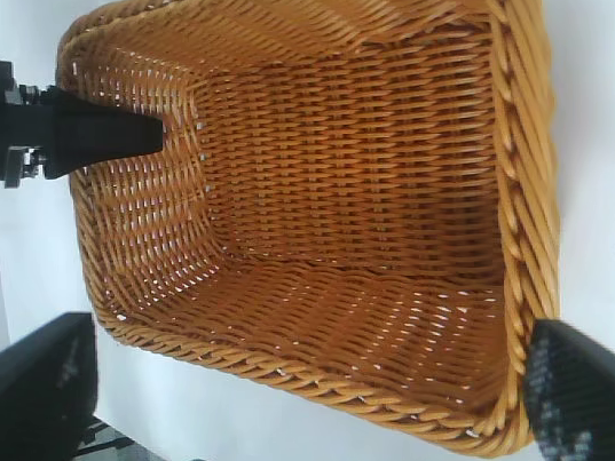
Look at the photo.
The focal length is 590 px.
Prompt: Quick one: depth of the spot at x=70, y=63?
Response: 335mm.

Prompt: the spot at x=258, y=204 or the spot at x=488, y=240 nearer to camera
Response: The spot at x=488, y=240.

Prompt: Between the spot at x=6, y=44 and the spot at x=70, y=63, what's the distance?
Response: 277mm.

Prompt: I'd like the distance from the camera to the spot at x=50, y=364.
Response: 102mm.

